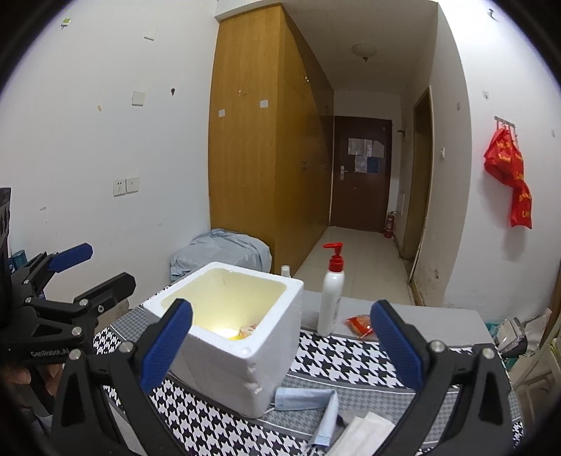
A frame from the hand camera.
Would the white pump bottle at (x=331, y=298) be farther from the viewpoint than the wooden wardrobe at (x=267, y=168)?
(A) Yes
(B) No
B
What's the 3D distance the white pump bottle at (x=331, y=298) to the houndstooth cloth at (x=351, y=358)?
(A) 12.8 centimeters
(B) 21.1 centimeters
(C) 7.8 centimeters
A
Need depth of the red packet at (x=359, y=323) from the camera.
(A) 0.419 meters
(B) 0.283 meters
A
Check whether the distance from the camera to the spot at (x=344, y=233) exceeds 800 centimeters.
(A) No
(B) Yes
A
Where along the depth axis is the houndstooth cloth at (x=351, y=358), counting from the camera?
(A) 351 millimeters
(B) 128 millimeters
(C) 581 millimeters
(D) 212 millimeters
A
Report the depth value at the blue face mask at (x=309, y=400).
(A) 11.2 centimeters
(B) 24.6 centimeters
B
